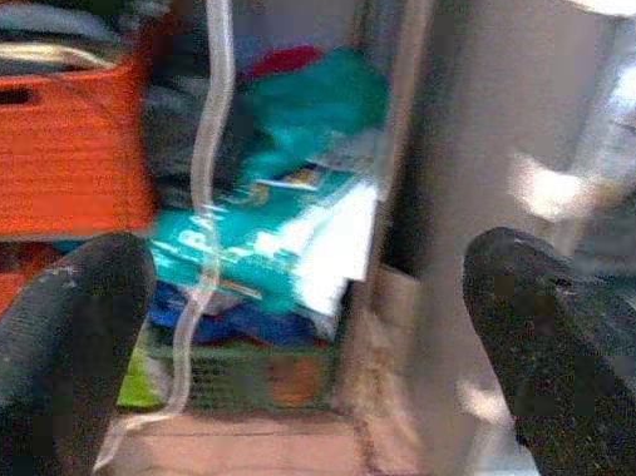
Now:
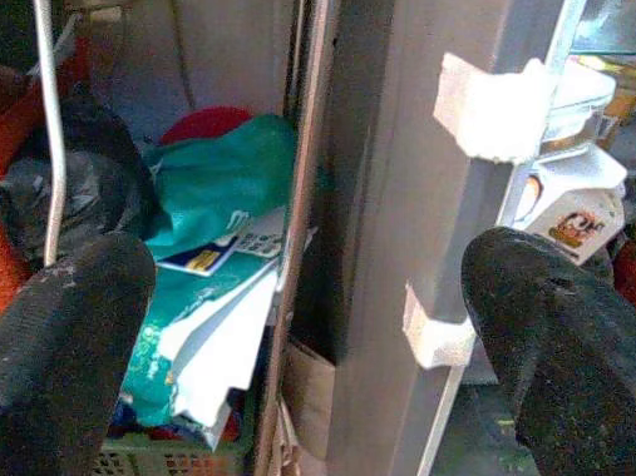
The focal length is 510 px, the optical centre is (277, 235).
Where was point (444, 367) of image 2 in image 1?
[560, 221]
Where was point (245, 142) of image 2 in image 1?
[329, 73]
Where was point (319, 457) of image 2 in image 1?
[397, 370]
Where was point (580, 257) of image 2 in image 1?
out of view
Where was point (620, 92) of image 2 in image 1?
out of view
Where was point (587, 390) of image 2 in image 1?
on the gripper
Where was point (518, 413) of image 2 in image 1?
on the gripper
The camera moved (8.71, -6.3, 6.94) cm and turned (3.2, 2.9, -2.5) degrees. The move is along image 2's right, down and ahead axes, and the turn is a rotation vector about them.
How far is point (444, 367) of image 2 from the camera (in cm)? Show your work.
Match in image 1: (560, 221)
Lens distortion: small
Without the rotation = (560, 221) rotated by (-3.2, -2.9, 2.5) degrees = (527, 261)
Disparity in y = 261 - 367 = -106 px
Pixels from centre = 261 - 235 = 26 px
Depth = (focal length * move down - pixels from centre * move ahead) / disparity = (510 * (-6.3) - 26 * 6.94) / (-106) = (-3213 - 180.44) / (-106) = -3393.44 / (-106) = 32.0 cm
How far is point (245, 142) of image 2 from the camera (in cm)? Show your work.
Match in image 1: (329, 73)
Lens distortion: small
Without the rotation = (329, 73) rotated by (-3.2, -2.9, 2.5) degrees = (309, 106)
Disparity in x = 309 - 245 = 64 px
Pixels from centre = 309 - 277 = 32 px
Depth = (focal length * move right - pixels from centre * move ahead) / disparity = (510 * 8.71 - 32 * 6.94) / 64 = (4442.1 - 222.08) / 64 = 4220.02 / 64 = 65.9 cm
